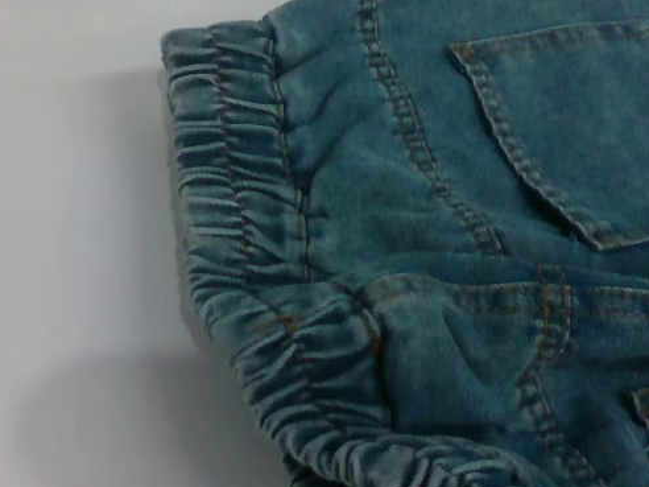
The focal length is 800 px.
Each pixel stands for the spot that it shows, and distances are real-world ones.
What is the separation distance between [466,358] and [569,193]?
0.302ft

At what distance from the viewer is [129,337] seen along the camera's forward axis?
9.94 inches

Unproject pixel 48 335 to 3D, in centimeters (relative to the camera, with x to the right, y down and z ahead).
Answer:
(-8.5, 2.8, 24.8)

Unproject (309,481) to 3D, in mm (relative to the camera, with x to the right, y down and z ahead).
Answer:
(-4, 66, 227)

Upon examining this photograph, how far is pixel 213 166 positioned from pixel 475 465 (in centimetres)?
13.0

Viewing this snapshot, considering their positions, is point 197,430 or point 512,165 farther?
point 512,165

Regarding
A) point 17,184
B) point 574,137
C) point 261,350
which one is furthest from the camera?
point 574,137

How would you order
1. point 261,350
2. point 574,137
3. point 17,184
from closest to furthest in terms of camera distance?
point 261,350 → point 17,184 → point 574,137

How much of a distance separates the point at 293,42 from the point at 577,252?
0.127 meters

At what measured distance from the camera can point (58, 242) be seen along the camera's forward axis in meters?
0.266

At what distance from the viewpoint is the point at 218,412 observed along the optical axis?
0.803 feet

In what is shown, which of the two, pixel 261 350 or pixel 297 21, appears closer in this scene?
pixel 261 350

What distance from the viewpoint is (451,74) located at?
32.6 cm

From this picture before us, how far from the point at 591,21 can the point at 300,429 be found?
0.244 m

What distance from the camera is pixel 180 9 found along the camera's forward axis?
334 millimetres

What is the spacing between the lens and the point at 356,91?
12.01 inches

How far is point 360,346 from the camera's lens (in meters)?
0.241

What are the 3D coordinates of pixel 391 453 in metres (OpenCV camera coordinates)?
(0.017, 0.054, 0.209)

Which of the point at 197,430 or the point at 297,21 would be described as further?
the point at 297,21

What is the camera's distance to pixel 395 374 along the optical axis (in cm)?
24.0

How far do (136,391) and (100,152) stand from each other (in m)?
0.092

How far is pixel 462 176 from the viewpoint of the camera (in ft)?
0.992

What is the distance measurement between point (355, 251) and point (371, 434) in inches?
2.56
